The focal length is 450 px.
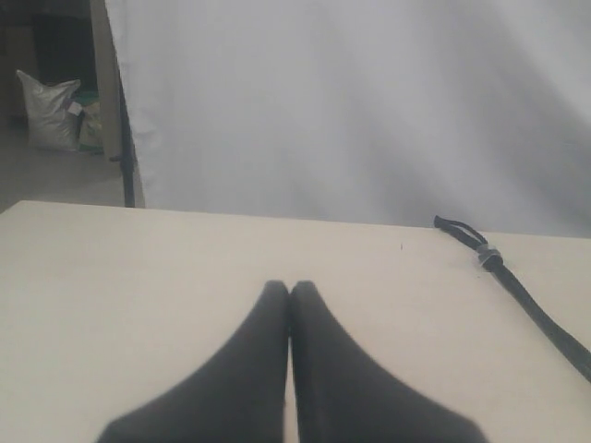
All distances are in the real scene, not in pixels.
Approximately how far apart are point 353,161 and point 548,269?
45.4 centimetres

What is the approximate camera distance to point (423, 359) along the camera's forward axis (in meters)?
0.442

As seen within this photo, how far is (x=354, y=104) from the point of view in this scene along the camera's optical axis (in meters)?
0.956

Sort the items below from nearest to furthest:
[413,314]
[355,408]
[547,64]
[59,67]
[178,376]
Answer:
[355,408], [178,376], [413,314], [547,64], [59,67]

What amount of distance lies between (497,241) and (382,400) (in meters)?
0.734

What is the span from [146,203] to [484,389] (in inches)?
32.36

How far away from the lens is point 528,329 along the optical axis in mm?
510

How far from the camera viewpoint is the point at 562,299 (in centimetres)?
57.7

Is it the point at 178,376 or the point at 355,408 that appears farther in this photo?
the point at 178,376

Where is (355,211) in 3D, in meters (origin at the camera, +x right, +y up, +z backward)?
(0.141, -0.024, -1.039)

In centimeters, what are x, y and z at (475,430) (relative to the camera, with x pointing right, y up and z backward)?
(2.2, -2.7, -5.5)

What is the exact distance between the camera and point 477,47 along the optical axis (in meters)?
0.913

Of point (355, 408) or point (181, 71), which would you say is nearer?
point (355, 408)

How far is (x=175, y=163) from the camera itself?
100.1 centimetres

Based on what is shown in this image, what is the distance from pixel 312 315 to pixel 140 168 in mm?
980

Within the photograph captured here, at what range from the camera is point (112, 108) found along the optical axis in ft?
3.268

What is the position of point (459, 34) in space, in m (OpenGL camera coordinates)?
(0.328, 0.330, -0.907)

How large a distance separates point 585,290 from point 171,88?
31.59 inches

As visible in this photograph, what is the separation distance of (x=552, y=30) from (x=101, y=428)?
0.992 metres

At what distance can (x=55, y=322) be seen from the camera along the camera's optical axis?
45.2 centimetres

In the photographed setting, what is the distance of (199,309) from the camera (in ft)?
1.605

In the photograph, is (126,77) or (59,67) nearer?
(126,77)

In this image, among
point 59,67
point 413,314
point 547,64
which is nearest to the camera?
point 413,314
